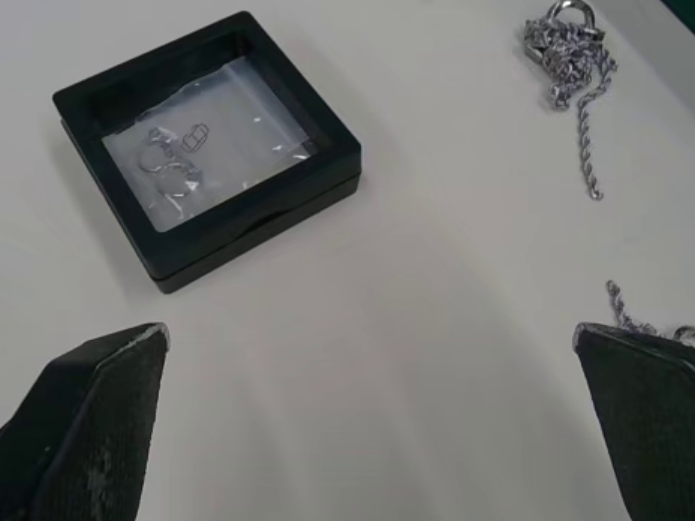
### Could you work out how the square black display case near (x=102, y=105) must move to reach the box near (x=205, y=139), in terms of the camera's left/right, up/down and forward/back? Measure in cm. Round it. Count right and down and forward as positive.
3, 1, 1

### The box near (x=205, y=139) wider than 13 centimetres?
Nope

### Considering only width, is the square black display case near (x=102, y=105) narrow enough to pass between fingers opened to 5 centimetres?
Nope

